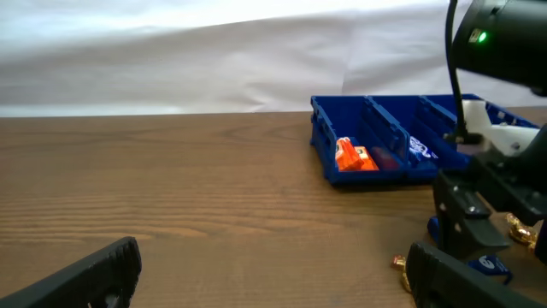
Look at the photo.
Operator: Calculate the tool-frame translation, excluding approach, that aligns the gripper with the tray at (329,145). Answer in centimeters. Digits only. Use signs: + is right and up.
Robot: +6.8, -8.9
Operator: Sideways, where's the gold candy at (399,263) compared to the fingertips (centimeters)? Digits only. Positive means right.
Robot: +12.5
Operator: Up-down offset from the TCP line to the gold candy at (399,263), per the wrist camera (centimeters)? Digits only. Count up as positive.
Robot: -14.9
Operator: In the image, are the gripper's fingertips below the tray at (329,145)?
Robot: yes
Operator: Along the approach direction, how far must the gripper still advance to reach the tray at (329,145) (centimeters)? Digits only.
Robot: 28.8
